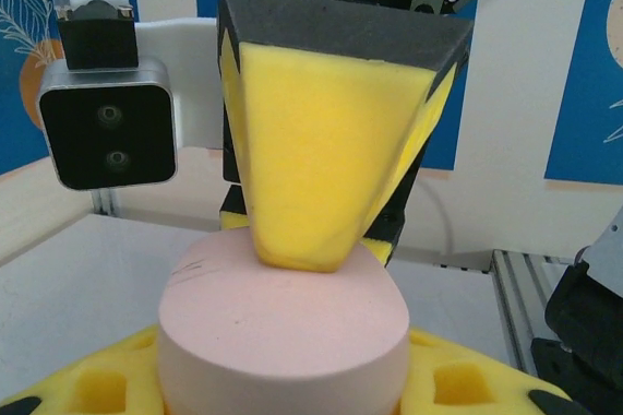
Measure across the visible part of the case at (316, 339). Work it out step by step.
Physical size ~ 3.6 cm
Opposite edges: (158, 339), (407, 339)
Size in the image = 407 - 158 = 249 px
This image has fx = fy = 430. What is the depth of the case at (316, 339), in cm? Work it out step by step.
Distance = focal length * physical size / size in the image = 430 * 3.6 / 249 = 6.2 cm
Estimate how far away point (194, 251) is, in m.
0.080
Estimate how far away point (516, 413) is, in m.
0.057
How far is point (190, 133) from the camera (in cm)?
17.1
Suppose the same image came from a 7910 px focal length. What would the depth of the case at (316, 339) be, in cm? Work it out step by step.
Distance = focal length * physical size / size in the image = 7910 * 3.6 / 249 = 114.4 cm
